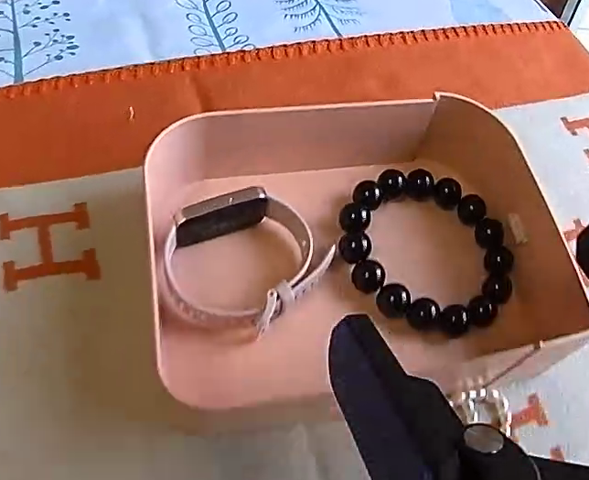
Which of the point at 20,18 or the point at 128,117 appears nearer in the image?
the point at 128,117

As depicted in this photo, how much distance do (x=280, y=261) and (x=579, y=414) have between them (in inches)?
6.62

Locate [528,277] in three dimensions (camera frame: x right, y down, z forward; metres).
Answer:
(0.113, 0.020, 0.253)

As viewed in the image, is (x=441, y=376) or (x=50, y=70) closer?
(x=441, y=376)

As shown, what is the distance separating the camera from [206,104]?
0.303 meters

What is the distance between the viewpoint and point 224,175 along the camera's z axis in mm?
268

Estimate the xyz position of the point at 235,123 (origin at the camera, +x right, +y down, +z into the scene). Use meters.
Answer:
(-0.025, -0.051, 0.244)

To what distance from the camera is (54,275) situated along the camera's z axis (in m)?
0.237

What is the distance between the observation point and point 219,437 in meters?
0.213

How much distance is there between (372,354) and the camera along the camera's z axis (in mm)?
107

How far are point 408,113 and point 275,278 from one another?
10.1 cm

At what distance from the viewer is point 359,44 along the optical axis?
34.9cm

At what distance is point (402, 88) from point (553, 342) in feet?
0.619

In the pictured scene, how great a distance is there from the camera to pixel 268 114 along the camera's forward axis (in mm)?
245

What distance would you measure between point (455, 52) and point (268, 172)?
7.02 inches

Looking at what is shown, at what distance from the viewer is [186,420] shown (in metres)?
0.194

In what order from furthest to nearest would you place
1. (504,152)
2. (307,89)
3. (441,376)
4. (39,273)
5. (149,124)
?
(307,89) > (149,124) > (504,152) > (39,273) > (441,376)
